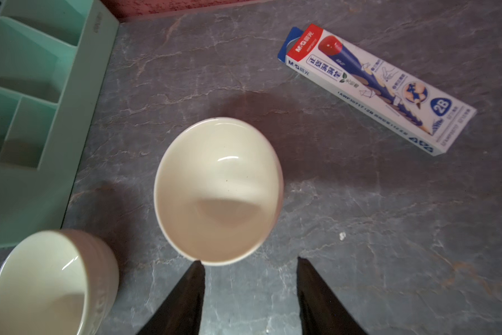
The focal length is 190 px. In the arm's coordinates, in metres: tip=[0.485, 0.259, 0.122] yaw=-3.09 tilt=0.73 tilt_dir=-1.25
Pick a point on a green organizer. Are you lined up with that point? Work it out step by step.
Green organizer: pixel (48, 40)
Going straight down, the gripper lands at: (271, 241)
Gap right in the picture ≈ -0.281 m
Gap up in the picture ≈ 0.230 m
Picture right, in the arm's axes = (cos(yaw), sin(yaw)) = (cos(-3.09), sin(-3.09)) = (-0.999, -0.052)
Picture up, in the arm's axes = (-sin(yaw), cos(yaw)) = (0.052, -0.999)
Move = gap right * picture right + gap up * picture up = -0.281 * (-0.999, -0.052) + 0.230 * (0.052, -0.999) = (0.293, -0.215) m
New position = tip + move = (0.485, 0.259) + (0.293, -0.215) = (0.778, 0.044) m
Length of the move = sqrt(0.293^2 + (-0.215)^2) = 0.363 m
Lined up (within 0.02 m)? 0.363 >= 0.02, so no
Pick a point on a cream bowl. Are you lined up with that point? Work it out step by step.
Cream bowl: pixel (220, 185)
Going straight down, the gripper lands at: (271, 241)
Gap right in the picture ≈ -0.056 m
Gap up in the picture ≈ 0.055 m
Picture right, in the arm's axes = (cos(yaw), sin(yaw)) = (cos(-3.09), sin(-3.09)) = (-0.999, -0.052)
Picture up, in the arm's axes = (-sin(yaw), cos(yaw)) = (0.052, -0.999)
Move = gap right * picture right + gap up * picture up = -0.056 * (-0.999, -0.052) + 0.055 * (0.052, -0.999) = (0.059, -0.052) m
New position = tip + move = (0.485, 0.259) + (0.059, -0.052) = (0.544, 0.207) m
Length of the move = sqrt(0.059^2 + (-0.052)^2) = 0.079 m
Lined up (within 0.02 m)? 0.079 >= 0.02, so no
